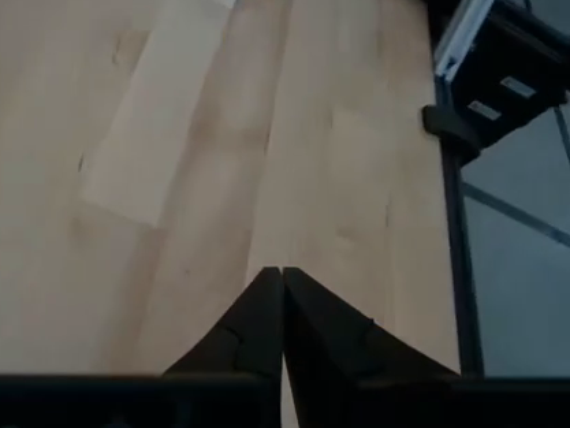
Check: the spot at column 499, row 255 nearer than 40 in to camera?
No.
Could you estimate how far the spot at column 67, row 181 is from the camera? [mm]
Roughly 205 mm.
